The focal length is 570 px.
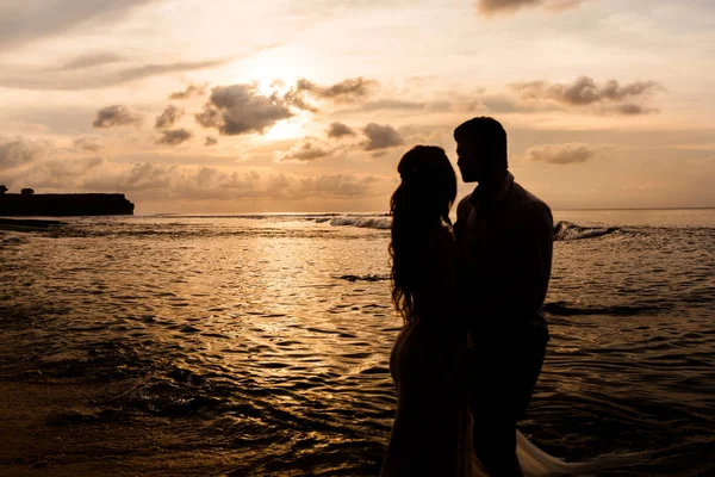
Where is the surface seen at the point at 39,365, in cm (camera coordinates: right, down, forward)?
(-493, 197, 888)

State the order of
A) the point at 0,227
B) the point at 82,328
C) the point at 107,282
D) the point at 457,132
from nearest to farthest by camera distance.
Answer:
the point at 457,132 < the point at 82,328 < the point at 107,282 < the point at 0,227

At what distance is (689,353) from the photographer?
9703mm

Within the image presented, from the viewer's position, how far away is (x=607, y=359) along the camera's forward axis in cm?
951

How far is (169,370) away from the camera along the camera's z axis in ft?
29.2

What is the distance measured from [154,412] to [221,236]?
4510cm

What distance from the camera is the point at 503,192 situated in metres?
3.60

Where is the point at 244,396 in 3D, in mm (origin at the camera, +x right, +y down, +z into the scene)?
(-1526, 2140, 7750)

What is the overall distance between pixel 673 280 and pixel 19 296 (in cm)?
1959

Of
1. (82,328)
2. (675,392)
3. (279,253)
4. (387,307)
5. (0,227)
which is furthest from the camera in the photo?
(0,227)

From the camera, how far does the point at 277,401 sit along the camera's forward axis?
762 cm

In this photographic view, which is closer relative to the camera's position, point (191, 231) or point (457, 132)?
point (457, 132)

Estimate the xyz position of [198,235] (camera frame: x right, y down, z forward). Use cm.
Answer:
(-1453, -27, 5222)

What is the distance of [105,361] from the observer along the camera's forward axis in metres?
9.27

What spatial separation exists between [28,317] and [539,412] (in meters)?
11.2

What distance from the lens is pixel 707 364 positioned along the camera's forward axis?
29.7 ft

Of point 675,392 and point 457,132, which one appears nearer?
point 457,132

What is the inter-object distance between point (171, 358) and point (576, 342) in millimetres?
7351

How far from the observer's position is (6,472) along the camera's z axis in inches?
203

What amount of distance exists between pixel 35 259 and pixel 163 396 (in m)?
22.5

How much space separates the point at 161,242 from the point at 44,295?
2618 centimetres

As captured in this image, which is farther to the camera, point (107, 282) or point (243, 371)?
point (107, 282)

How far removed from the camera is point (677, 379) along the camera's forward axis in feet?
27.2
